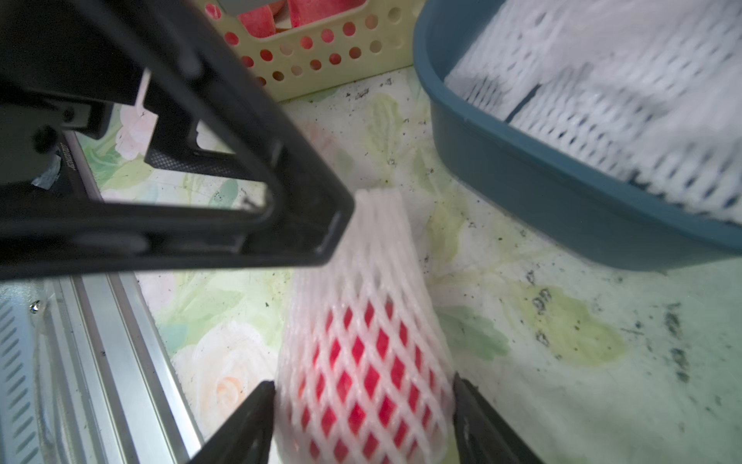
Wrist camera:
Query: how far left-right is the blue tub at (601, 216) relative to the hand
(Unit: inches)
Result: Around 3.3 in to the right.
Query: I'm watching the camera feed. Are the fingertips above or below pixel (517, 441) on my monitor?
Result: In the image, the fingertips are above pixel (517, 441).
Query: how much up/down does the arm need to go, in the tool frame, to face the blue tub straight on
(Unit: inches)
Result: Approximately 2.1 in up.
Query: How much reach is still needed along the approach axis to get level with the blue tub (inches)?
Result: 1.0 in in the pointing direction.
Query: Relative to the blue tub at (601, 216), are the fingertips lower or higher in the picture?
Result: In the picture, the fingertips appear lower than the blue tub at (601, 216).
